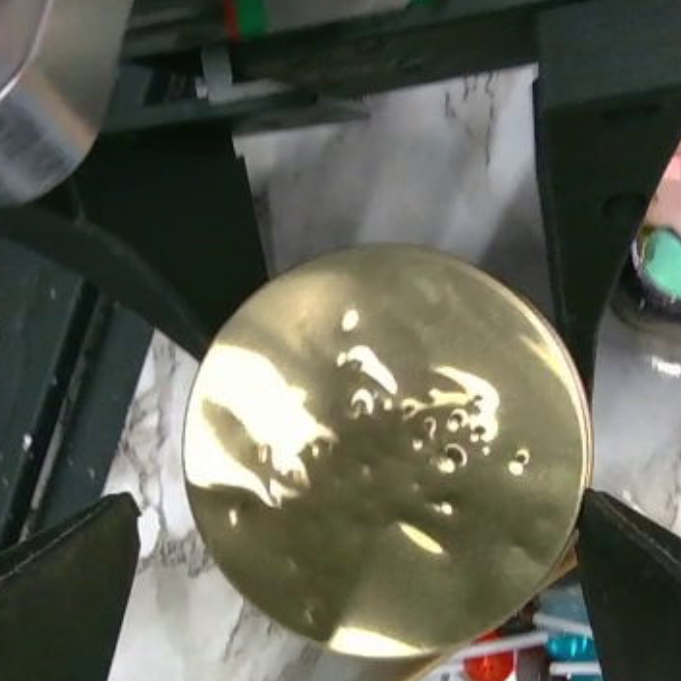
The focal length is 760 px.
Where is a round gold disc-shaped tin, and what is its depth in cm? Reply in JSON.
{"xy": [388, 433], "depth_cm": 15.0}
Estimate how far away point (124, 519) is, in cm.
14.2
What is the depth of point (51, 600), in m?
0.11
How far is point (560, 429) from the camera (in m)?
0.14
